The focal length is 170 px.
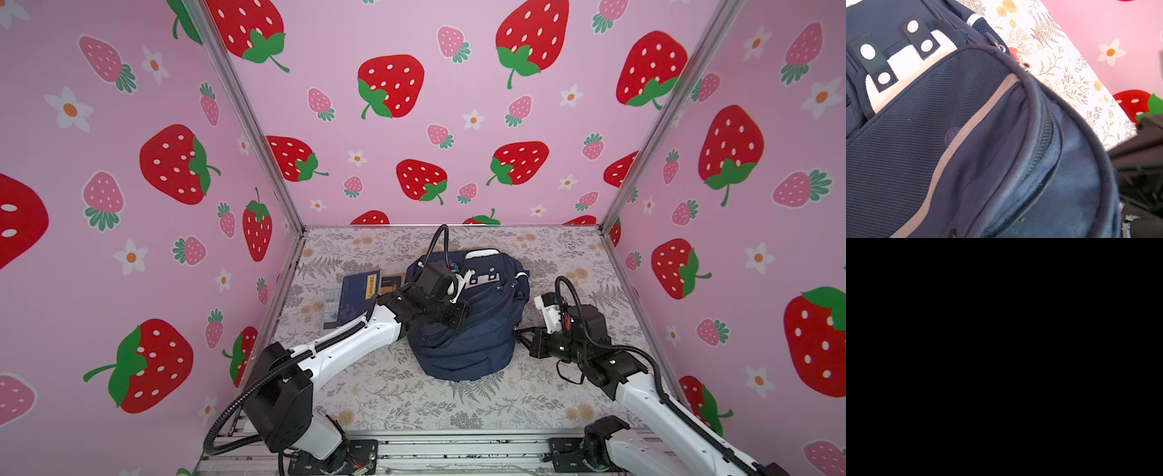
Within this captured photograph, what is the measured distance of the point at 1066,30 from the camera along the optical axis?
0.600 m

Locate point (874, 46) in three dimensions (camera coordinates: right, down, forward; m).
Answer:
(-0.161, -0.086, 0.191)

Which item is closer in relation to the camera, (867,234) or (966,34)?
(867,234)

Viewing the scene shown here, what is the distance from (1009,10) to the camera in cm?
46.5

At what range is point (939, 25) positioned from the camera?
0.230m

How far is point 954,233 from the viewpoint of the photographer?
0.079m

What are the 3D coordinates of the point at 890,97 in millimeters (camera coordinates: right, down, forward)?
(-132, -24, 177)

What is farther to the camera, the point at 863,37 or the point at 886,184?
the point at 863,37

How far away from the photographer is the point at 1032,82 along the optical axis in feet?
0.327

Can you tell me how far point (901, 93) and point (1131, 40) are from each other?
56.5 centimetres

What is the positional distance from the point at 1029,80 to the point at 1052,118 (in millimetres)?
23

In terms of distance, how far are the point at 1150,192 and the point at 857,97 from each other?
11.57 inches

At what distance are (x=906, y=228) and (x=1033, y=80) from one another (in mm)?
150

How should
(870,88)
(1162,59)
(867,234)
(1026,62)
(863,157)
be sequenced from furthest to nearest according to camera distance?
(1162,59) > (1026,62) > (870,88) > (863,157) > (867,234)

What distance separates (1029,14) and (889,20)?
0.379 m

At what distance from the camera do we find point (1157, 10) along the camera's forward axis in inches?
19.25

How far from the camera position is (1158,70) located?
0.528 metres

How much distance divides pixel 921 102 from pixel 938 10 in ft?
0.468

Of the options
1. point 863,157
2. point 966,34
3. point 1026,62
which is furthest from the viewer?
point 1026,62

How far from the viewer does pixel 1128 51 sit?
544 millimetres

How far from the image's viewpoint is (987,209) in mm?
76

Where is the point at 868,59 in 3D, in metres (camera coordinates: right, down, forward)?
(-0.163, -0.068, 0.182)

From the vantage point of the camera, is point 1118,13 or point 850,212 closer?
point 850,212
